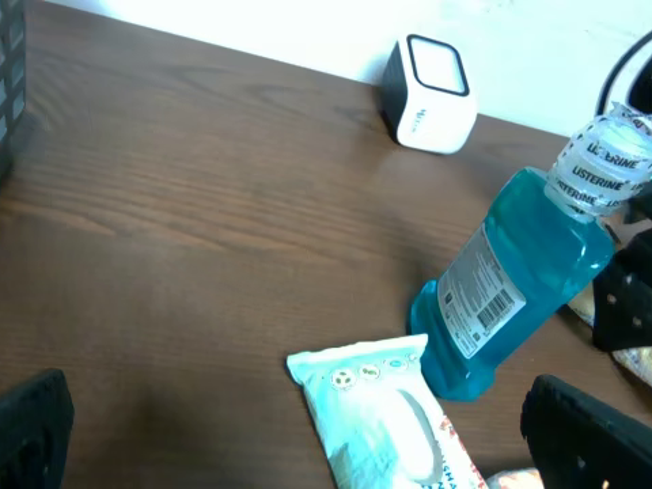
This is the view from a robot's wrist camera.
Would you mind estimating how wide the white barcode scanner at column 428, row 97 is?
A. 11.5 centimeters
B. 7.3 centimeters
A.
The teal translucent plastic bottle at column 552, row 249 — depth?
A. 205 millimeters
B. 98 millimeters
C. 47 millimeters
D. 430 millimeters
A.
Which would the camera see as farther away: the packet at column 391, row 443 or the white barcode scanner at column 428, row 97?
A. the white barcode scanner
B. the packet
A.
